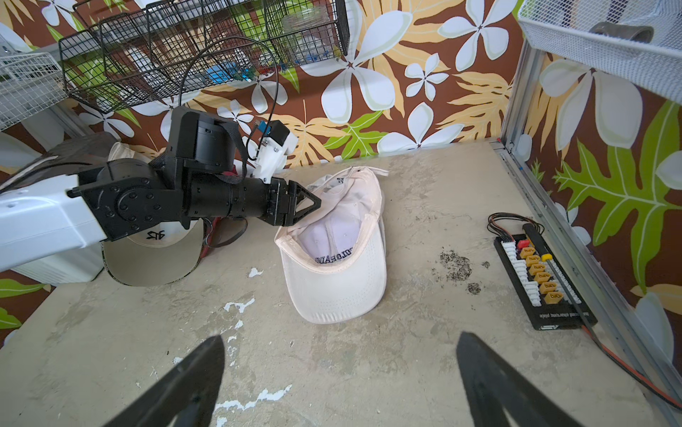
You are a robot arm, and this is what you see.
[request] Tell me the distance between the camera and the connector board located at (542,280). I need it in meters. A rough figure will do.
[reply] ~0.34 metres.
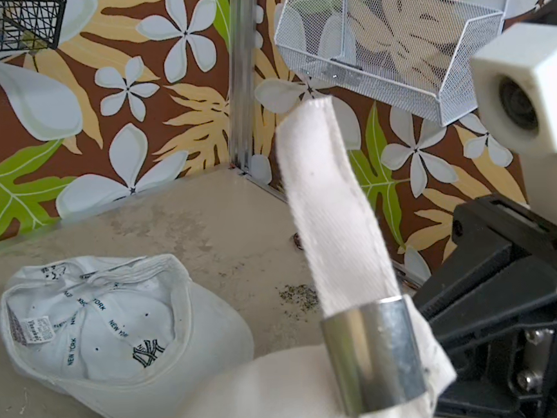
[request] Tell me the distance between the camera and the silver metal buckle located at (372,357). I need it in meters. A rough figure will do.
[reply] ~0.08 metres.
